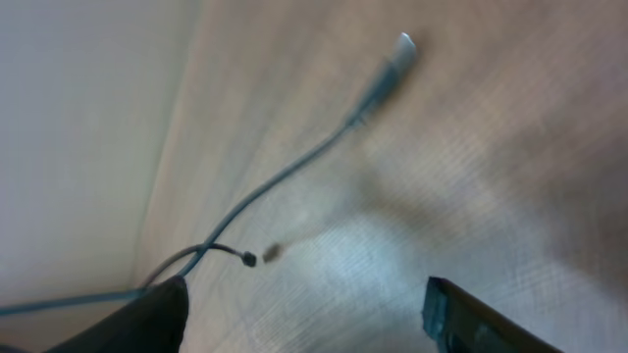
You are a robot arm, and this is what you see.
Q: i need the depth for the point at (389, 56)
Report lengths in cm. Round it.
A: 16 cm.
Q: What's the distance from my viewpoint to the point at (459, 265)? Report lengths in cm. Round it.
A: 13 cm.
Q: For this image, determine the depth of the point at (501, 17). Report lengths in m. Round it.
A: 0.12 m.
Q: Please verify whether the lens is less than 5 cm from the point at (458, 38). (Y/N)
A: N.
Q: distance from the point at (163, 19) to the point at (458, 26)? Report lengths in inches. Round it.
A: 15 in.
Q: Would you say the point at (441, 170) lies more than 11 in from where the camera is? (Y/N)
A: N.
